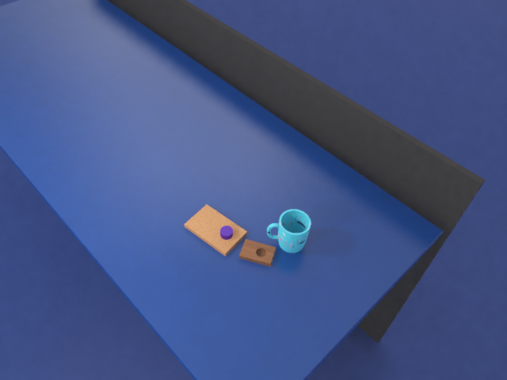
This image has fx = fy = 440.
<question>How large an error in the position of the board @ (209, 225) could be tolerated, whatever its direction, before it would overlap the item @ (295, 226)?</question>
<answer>about 6 centimetres</answer>
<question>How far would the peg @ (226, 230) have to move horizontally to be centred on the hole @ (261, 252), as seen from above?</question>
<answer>about 11 centimetres</answer>
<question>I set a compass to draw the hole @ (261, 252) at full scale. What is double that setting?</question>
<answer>about 3 centimetres</answer>
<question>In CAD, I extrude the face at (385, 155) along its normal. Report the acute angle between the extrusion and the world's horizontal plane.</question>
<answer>about 0°</answer>
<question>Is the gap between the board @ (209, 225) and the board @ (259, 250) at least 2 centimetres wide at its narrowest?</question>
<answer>no</answer>
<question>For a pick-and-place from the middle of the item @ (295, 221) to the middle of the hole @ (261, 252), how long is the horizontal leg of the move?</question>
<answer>about 9 centimetres</answer>
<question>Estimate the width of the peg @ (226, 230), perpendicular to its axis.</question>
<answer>about 3 centimetres</answer>
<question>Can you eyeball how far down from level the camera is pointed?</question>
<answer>about 50°</answer>
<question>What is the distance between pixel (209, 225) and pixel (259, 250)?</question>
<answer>about 15 centimetres</answer>
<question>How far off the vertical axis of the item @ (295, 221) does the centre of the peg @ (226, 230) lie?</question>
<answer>about 17 centimetres</answer>
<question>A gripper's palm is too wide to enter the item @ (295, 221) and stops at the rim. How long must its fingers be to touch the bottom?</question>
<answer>about 9 centimetres</answer>
